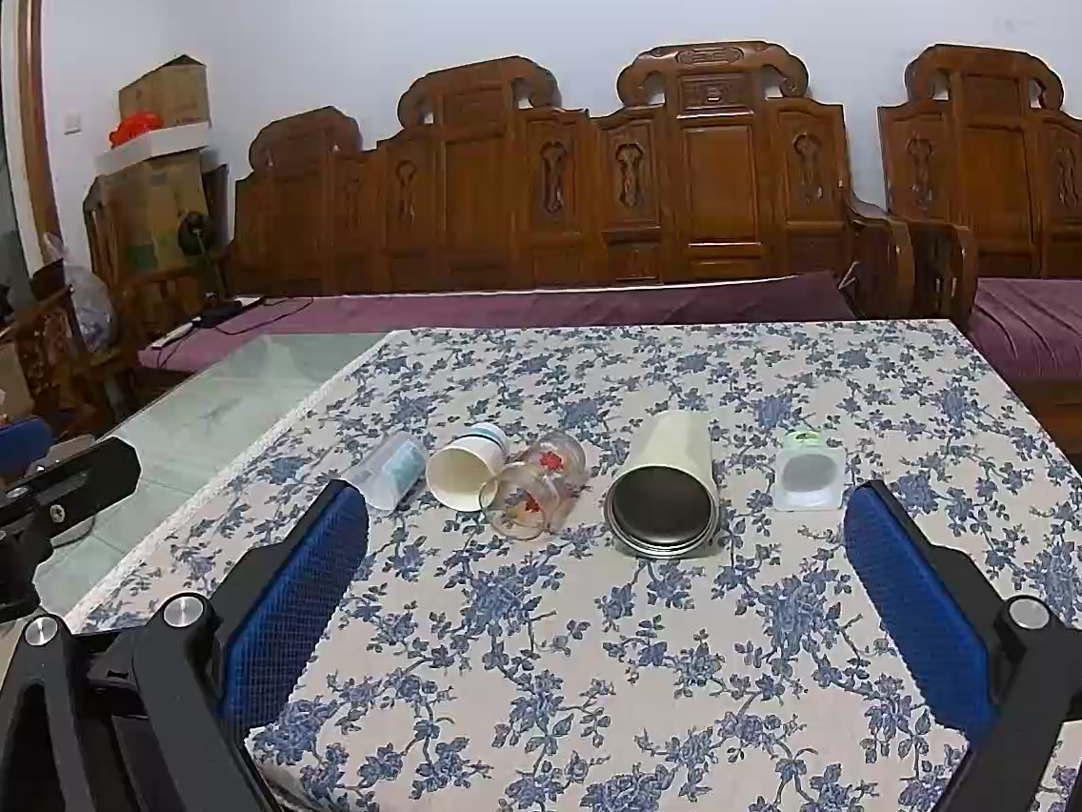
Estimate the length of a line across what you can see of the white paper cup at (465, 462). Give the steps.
True span: about 5.9 cm
Edge pixels: (438, 450), (494, 476)
Apparent span = sqrt((494 - 438)^2 + (476 - 450)^2) = 62 px
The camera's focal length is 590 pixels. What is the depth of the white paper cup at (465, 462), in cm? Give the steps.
Distance from the camera = focal length * true span / apparent span = 590 * 5.9 / 62 = 56.1 cm
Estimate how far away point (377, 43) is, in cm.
167.9
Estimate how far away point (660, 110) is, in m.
1.54
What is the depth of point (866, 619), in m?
0.36
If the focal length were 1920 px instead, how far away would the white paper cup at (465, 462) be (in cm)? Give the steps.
Distance from the camera = focal length * true span / apparent span = 1920 * 5.9 / 62 = 182.7 cm
